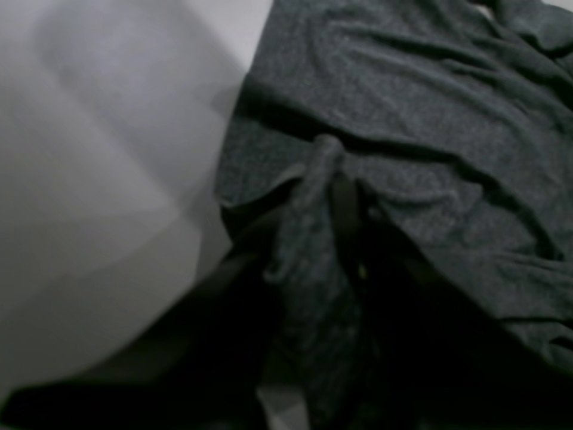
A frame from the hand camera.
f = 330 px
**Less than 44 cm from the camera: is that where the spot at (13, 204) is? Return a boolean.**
True

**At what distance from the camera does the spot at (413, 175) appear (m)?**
Roughly 0.255 m

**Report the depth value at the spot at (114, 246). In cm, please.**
Roughly 20.8 cm

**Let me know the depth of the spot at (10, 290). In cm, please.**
Roughly 19.5 cm

